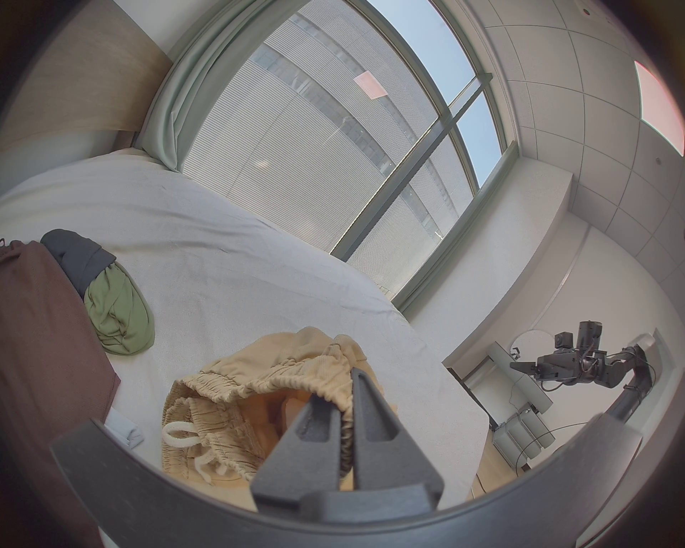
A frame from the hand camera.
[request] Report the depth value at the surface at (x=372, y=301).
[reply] 111.9 cm
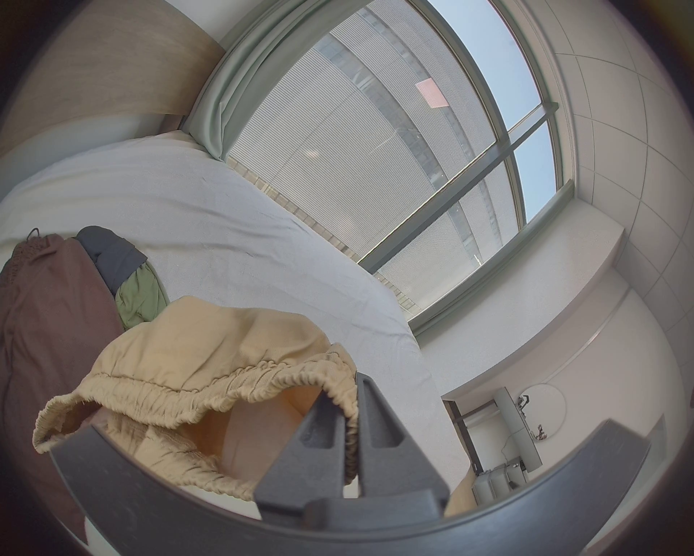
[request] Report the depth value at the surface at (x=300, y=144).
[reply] 97.7 cm
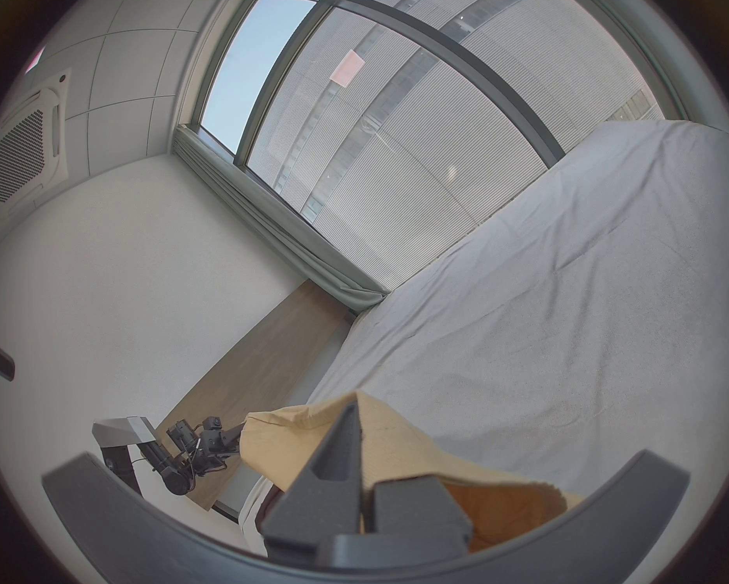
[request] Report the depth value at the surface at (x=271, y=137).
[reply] 121.1 cm
